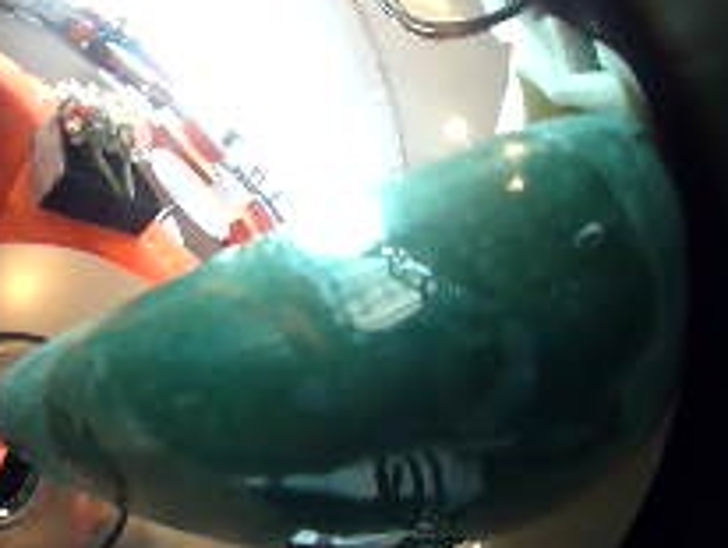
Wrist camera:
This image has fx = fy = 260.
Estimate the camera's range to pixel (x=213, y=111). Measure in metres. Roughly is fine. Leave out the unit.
3.69
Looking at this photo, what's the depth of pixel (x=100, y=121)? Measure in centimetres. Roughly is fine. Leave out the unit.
46
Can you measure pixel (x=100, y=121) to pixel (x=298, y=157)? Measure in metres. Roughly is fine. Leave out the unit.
4.34
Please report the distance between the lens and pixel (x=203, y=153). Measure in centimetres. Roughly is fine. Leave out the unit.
306
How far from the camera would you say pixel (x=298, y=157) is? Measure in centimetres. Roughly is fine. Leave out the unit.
450
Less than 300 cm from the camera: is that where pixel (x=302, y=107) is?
no
